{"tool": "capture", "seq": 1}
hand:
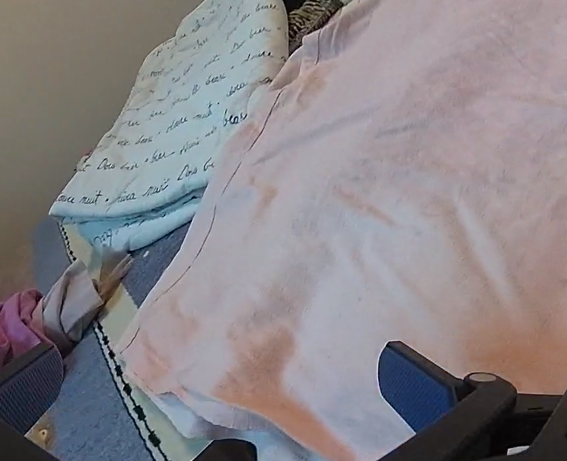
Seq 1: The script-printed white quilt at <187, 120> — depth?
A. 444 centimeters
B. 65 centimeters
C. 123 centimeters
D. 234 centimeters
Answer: B
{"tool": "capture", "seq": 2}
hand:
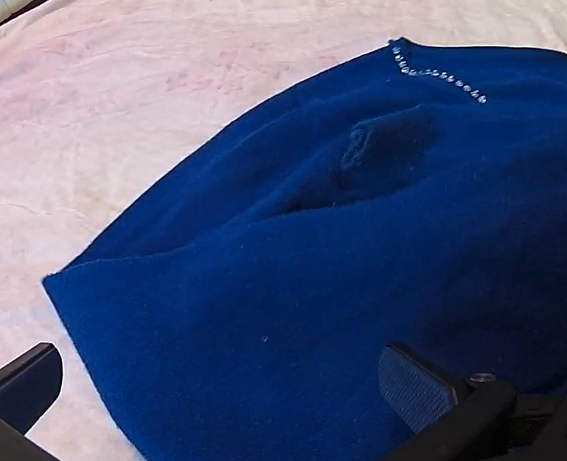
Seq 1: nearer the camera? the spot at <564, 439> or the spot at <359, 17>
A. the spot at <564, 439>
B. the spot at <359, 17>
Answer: A
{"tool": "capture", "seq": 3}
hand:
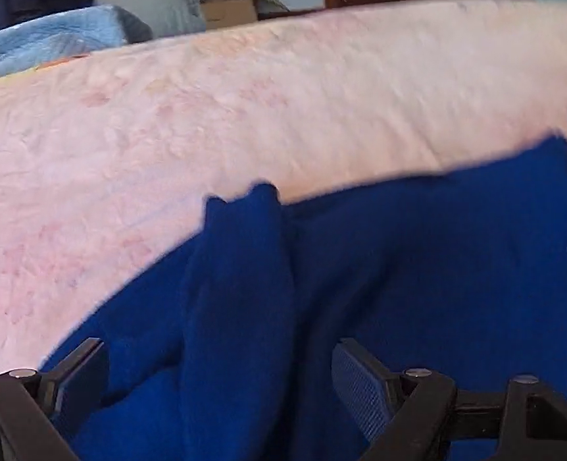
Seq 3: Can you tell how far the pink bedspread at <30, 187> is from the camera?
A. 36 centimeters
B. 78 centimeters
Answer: A
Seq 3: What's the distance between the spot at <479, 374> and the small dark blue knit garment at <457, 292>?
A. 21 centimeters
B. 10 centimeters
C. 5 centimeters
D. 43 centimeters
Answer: C
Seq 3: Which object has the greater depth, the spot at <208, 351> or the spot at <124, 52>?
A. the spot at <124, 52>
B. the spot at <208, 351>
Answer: A
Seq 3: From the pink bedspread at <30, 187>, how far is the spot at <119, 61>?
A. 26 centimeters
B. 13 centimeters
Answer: A
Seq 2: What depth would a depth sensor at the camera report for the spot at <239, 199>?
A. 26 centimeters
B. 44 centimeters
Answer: A
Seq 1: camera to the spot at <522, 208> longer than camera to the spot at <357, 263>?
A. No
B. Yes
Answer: A
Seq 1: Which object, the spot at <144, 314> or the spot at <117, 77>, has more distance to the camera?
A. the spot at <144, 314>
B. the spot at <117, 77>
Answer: B
